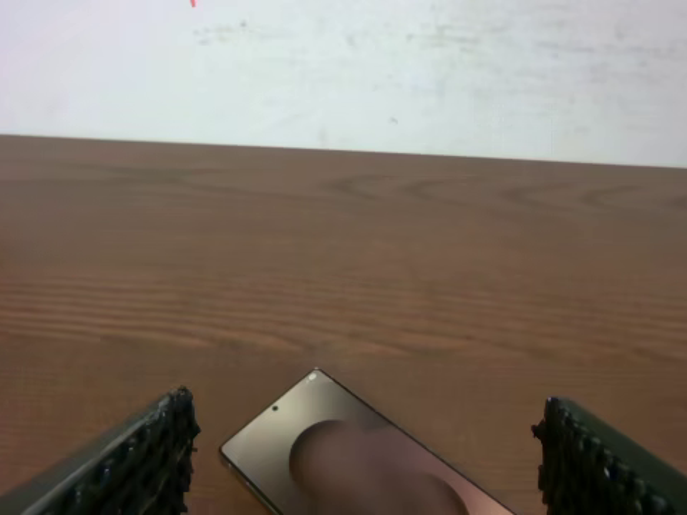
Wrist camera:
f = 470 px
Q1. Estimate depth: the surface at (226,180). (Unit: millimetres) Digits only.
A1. 529

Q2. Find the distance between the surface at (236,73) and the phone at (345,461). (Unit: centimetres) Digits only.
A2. 47.1

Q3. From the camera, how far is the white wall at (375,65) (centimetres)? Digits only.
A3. 54.5

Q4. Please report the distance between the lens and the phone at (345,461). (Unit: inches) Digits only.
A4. 9.7

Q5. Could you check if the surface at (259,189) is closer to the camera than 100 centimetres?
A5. Yes.

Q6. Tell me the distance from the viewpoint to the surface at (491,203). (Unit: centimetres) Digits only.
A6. 49.8

